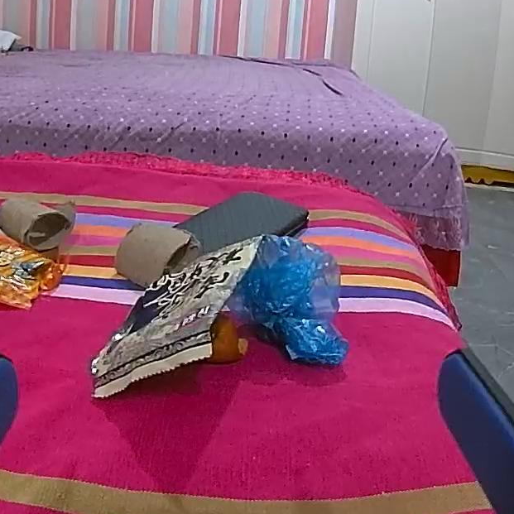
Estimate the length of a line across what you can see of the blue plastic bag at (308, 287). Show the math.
Real span ≈ 6.4 cm
Opposite edges: (280, 343), (327, 252)
Span in the image = sqrt((327 - 280)^2 + (343 - 252)^2) = 102 px
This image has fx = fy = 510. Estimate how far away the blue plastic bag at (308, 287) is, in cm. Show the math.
Depth = focal length * real span / span in the image = 510 * 6.4 / 102 = 32.0 cm
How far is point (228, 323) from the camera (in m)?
0.31
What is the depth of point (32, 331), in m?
0.31
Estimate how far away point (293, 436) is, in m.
0.24
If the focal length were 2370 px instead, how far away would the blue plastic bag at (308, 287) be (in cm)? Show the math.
Depth = focal length * real span / span in the image = 2370 * 6.4 / 102 = 148.7 cm
